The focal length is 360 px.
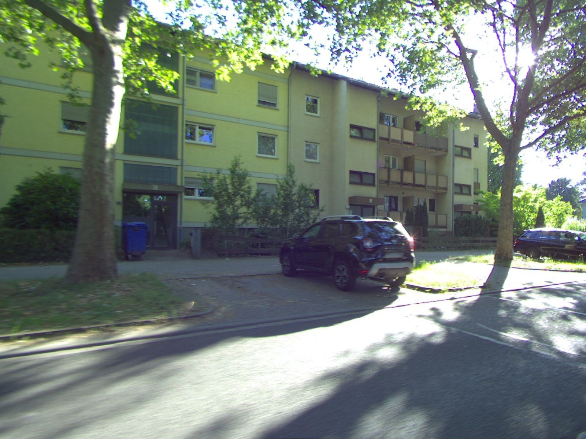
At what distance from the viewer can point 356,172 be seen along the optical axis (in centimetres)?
2230

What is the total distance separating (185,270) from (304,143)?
13.9m

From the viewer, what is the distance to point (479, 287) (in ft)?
28.0

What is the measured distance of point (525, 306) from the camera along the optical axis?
659 centimetres

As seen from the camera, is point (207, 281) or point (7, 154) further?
point (7, 154)

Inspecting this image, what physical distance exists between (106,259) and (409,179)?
2125cm

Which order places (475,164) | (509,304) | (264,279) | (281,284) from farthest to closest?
(475,164) → (264,279) → (281,284) → (509,304)

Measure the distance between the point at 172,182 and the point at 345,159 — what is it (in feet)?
34.6

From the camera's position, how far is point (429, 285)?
8.33 m

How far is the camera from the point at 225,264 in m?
11.5

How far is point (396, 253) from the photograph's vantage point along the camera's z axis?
8.02 metres

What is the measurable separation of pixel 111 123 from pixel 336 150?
52.7 ft

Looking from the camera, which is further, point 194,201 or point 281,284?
point 194,201

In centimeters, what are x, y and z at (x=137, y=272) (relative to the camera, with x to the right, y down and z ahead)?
(-370, 122, 869)

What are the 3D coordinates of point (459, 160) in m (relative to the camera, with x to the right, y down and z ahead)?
(12.58, -4.32, 27.02)

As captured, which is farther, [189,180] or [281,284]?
[189,180]

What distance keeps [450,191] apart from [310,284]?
21589mm

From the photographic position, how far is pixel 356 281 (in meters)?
9.05

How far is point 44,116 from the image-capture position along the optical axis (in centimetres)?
1558

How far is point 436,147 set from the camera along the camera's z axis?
2671 cm

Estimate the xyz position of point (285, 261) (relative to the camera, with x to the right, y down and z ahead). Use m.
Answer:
(-0.22, 1.18, 10.50)

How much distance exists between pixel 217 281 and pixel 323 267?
8.51 feet

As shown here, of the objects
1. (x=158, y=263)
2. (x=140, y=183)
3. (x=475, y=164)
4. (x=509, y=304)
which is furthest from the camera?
(x=475, y=164)
